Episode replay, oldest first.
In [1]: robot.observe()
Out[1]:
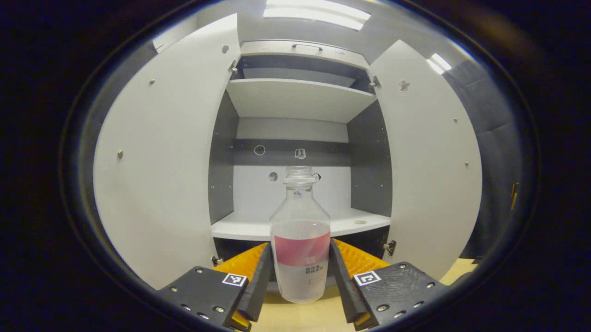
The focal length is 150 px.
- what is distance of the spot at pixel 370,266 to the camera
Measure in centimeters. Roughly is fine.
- roughly 8cm
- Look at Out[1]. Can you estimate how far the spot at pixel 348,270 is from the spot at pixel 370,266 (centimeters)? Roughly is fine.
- roughly 2cm
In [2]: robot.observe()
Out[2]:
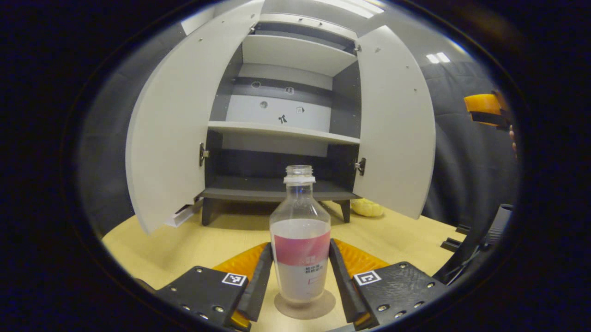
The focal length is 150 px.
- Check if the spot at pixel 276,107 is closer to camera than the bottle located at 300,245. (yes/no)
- no
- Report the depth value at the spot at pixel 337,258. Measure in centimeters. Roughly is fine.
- roughly 9cm
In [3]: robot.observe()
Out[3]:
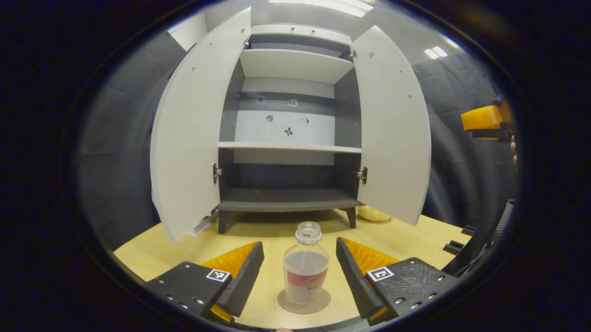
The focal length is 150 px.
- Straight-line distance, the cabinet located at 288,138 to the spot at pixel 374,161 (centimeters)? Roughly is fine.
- roughly 22cm
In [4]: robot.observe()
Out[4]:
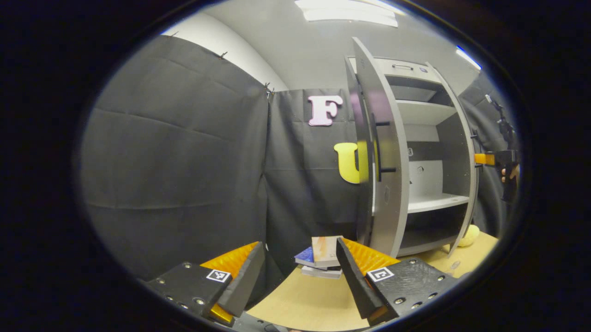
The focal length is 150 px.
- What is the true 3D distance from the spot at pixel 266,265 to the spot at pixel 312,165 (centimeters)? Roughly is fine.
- roughly 104cm
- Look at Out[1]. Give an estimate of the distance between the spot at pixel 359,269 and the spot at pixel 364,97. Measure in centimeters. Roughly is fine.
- roughly 28cm
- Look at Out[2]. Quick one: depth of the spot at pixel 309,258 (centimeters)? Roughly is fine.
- roughly 9cm
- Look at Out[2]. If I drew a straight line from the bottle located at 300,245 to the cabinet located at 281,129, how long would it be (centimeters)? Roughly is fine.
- roughly 18cm
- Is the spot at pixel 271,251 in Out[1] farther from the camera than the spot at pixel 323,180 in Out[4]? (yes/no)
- no
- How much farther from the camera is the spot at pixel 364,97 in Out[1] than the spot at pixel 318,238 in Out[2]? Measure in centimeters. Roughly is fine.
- 12cm
